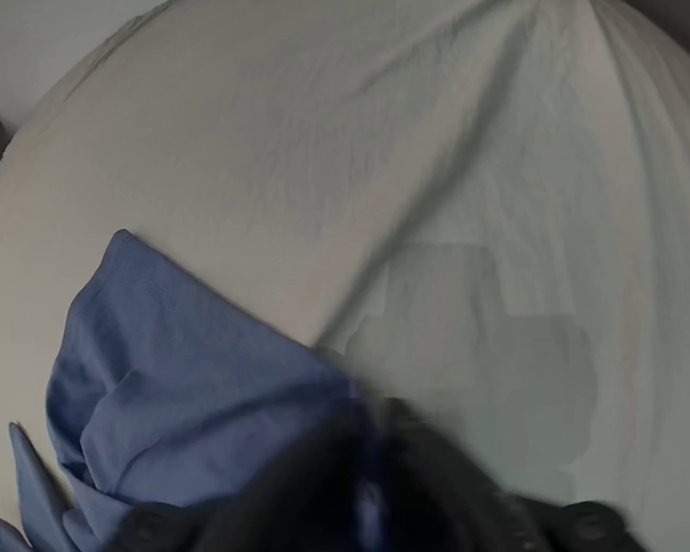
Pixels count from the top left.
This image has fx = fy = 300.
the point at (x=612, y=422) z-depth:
83 mm
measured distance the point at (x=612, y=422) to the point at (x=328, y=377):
124 mm
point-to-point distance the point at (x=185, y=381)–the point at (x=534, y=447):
154 mm
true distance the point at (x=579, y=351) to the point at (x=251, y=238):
163 mm
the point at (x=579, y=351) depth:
99 mm
